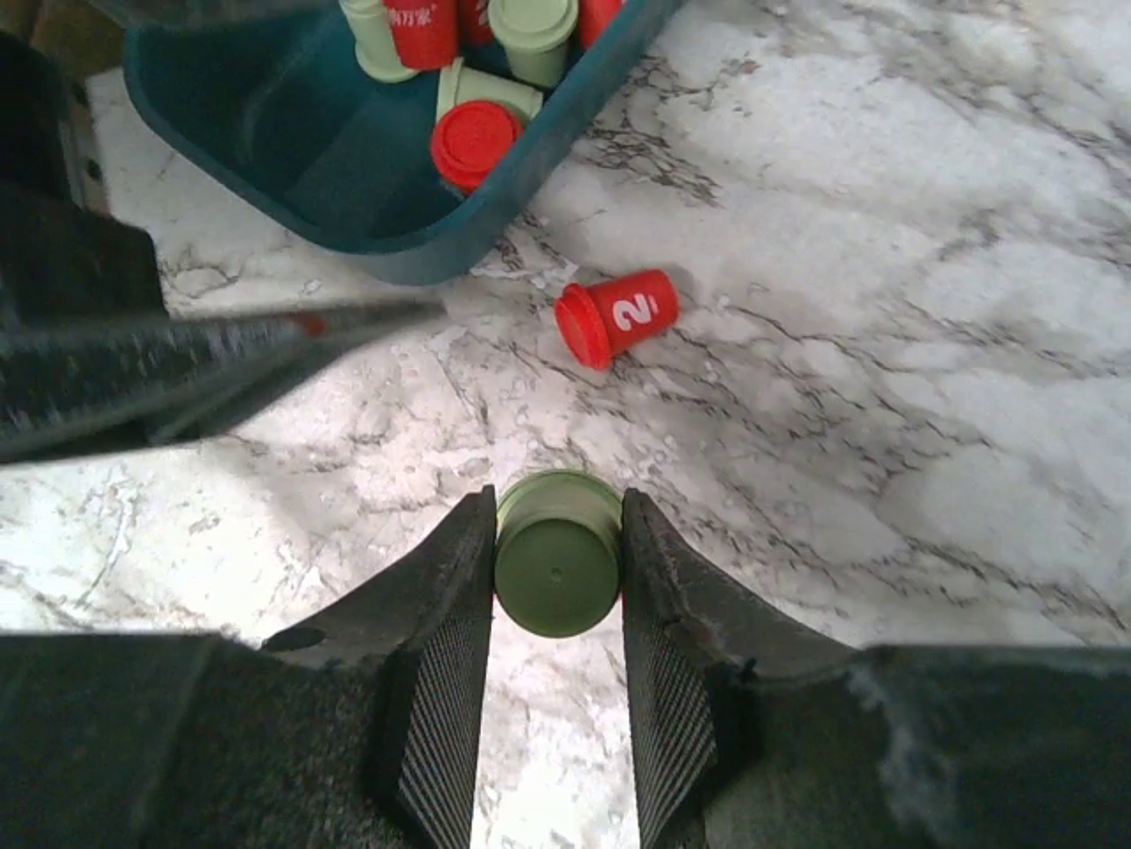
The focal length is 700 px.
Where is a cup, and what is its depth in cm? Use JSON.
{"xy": [607, 317], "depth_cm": 26.5}
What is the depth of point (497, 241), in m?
0.307
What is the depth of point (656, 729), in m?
0.082
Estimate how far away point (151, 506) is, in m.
0.295
